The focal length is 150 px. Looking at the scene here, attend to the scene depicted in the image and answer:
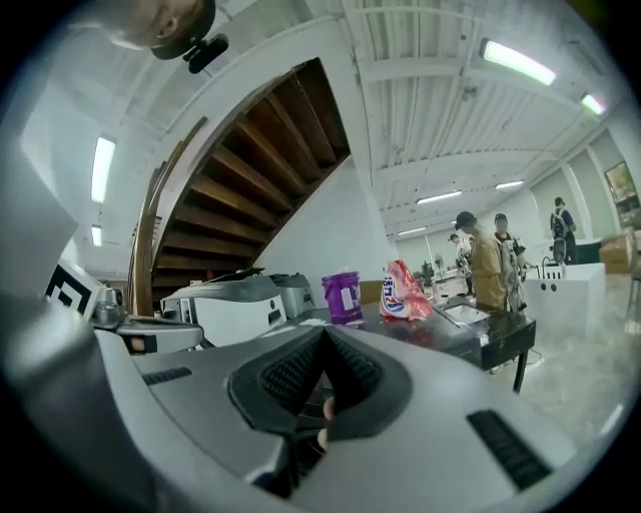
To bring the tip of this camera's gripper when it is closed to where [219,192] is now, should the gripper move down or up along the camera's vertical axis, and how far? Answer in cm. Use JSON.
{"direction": "up", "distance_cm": 55.5}

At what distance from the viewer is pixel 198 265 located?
4.417 feet

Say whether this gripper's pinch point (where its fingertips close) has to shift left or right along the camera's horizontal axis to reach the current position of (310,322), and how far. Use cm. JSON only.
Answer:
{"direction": "left", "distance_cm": 5.0}

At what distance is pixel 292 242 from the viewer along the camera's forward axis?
1829 millimetres

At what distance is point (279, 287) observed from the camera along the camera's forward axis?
1.245 m

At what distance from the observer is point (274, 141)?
1096 mm

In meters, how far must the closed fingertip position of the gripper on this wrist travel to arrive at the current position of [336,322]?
0.449

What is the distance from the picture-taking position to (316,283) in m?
1.684

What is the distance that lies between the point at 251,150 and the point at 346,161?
1208mm

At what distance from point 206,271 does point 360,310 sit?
1.705 meters

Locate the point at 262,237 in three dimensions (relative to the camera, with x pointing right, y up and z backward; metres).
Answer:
(-0.806, 0.203, -1.845)

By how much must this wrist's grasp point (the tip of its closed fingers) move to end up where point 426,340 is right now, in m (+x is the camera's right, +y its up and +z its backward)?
(0.194, -0.108, -0.120)

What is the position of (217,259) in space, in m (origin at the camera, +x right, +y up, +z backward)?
(-1.303, -0.064, -1.594)

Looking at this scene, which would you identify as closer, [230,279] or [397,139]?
[230,279]

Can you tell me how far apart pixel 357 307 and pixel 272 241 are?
1.622 metres

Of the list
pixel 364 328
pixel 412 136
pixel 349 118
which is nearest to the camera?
pixel 364 328

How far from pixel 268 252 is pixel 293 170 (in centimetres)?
106.9

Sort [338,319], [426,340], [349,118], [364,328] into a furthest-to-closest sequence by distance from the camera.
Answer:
[349,118] → [338,319] → [364,328] → [426,340]

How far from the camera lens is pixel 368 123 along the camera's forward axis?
3.776 ft

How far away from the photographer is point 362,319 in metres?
0.485

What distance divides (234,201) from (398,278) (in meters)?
1.405

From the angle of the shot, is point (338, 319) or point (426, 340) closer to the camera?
point (426, 340)

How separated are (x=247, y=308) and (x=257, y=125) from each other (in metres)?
1.284

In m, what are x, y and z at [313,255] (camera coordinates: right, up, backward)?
(-0.134, -0.026, -1.734)

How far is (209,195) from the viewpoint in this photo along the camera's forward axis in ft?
3.125

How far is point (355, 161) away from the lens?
1690 millimetres

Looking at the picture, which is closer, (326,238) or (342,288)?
(342,288)
